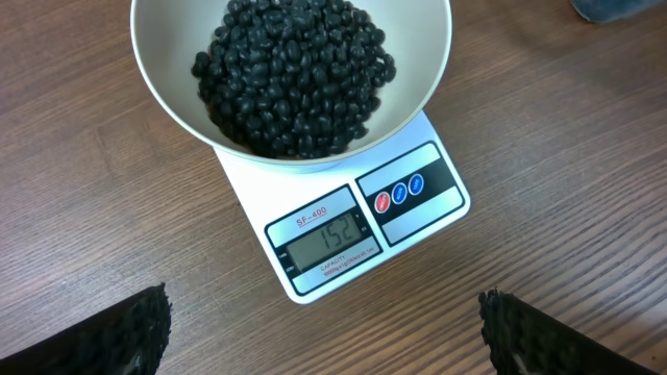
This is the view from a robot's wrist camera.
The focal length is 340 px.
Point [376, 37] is 49 millimeters above the table.
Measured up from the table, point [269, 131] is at 58 millimeters.
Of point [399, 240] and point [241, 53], point [241, 53] is higher.
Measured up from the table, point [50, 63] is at 0 millimeters.
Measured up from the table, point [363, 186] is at 22 millimeters.
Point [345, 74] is 56 millimeters above the table.
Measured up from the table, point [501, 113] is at 0 millimeters.
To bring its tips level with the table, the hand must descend 162 millimeters.
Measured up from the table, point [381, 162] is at 23 millimeters.
